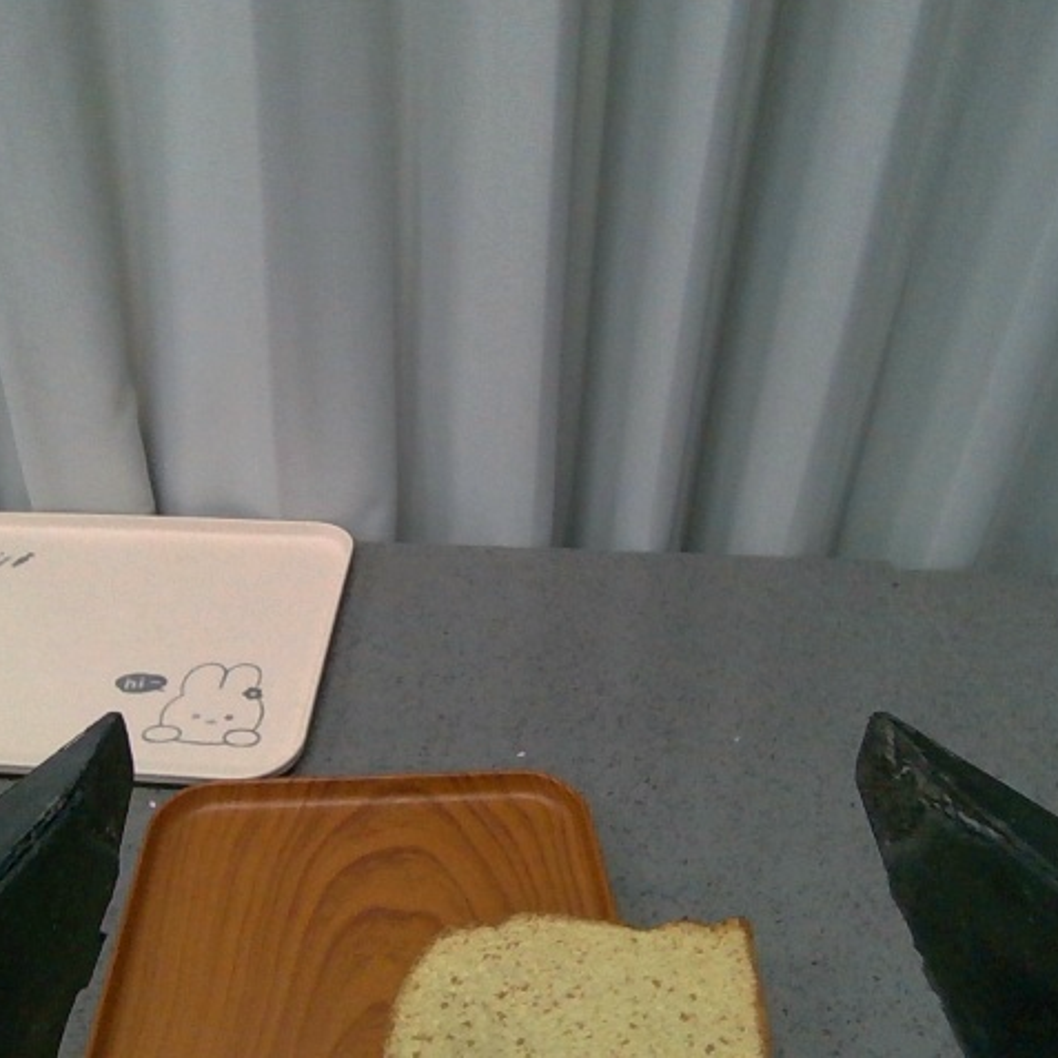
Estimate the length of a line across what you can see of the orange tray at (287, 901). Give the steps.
Real size ≈ 22.2 cm
Edge pixels: (123, 923), (613, 908)
Size in the image = √((613 − 123)² + (923 − 908)²) = 490 px
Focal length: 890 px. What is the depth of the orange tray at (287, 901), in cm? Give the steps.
Depth = focal length × real size ÷ size in the image = 890 × 22.2 ÷ 490 = 40.3 cm
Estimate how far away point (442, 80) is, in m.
0.539
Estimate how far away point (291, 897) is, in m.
0.413
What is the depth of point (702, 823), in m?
0.448
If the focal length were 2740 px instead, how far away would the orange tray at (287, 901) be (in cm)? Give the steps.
Depth = focal length × real size ÷ size in the image = 2740 × 22.2 ÷ 490 = 124.1 cm
